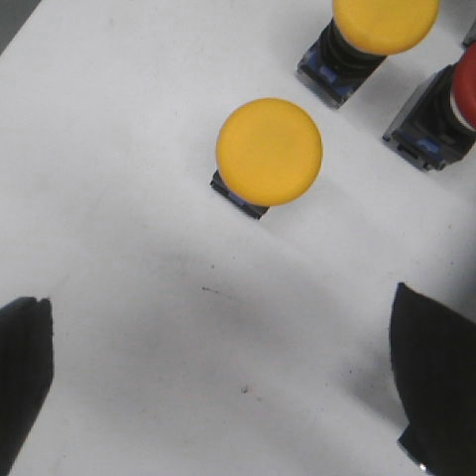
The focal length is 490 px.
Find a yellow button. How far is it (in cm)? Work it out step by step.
Location: (269, 141)
Edges: (269, 98), (269, 205)
Apparent size = 205 - 98 = 107 px
Actual size ≈ 3.8 cm
Distance from the camera = focal length × actual size / apparent size = 490 × 3.8 / 107 = 17.4 cm
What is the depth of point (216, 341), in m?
0.246
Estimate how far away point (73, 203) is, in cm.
24.9
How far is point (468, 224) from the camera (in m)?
0.248
